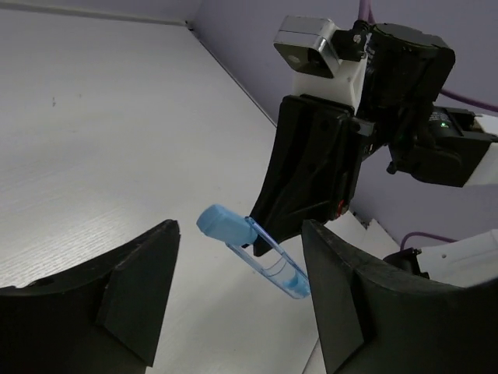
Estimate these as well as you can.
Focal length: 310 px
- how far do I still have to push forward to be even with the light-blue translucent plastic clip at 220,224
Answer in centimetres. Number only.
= 2.5
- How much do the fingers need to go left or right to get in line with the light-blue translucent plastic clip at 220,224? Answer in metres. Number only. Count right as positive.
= -0.014
